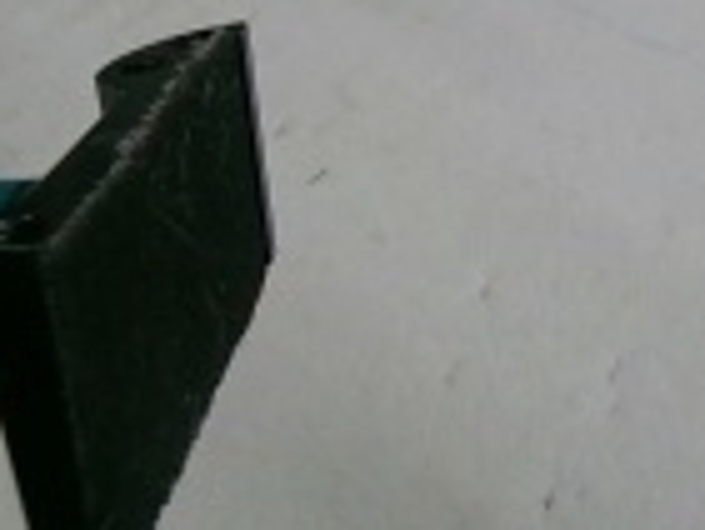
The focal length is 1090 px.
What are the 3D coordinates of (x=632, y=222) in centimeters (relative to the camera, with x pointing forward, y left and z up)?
(20.8, -5.5, 0.8)

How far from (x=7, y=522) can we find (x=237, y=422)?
0.036 m

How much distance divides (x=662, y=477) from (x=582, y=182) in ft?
0.209

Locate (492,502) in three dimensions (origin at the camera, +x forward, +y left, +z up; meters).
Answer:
(0.177, -0.023, -0.038)

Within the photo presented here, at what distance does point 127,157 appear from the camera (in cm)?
8.8

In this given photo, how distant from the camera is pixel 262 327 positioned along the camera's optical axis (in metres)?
0.199

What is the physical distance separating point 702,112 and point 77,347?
0.574ft

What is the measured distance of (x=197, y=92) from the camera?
0.101 m

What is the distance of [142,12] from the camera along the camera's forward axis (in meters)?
0.248

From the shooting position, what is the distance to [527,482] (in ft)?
0.585

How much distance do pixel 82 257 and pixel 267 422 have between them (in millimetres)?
109

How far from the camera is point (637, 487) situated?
17.7cm

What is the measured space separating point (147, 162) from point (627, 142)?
0.490 ft

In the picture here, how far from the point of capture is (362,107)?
22.8 cm

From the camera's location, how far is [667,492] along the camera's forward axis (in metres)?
0.176

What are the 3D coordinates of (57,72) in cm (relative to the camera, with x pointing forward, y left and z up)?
(23.8, 6.0, 4.1)

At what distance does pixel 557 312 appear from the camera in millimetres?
197
